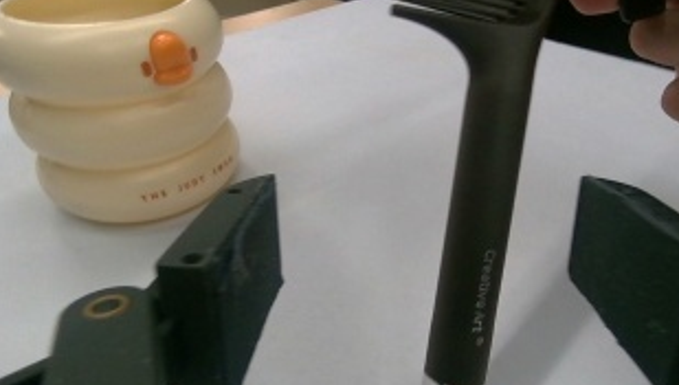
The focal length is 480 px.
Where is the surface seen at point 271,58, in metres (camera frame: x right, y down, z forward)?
(-0.061, -0.122, 0.442)

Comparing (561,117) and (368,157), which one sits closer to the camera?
(368,157)

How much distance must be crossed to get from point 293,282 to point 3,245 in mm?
145

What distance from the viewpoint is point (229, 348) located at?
7.9cm

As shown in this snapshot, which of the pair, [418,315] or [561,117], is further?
[561,117]

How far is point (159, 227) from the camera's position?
0.252 metres

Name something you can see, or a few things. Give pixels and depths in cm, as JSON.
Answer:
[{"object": "cup", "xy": [110, 93], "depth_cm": 20.8}, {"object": "handle", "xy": [477, 236], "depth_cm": 12.9}]

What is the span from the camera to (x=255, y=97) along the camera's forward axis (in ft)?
1.233

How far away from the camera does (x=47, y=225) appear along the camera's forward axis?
25.5 centimetres

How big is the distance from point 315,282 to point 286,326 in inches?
1.06

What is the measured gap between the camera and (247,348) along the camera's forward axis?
8.8 centimetres

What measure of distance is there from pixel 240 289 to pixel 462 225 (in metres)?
0.070

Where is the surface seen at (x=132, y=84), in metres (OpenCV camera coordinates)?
(-0.086, -0.045, 0.208)

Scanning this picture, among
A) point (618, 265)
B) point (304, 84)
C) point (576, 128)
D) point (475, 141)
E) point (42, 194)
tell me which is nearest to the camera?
point (618, 265)

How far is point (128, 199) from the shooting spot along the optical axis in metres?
0.237

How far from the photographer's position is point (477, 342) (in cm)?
13.2

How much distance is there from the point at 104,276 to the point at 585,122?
324 mm

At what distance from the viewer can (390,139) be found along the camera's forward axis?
0.322 meters
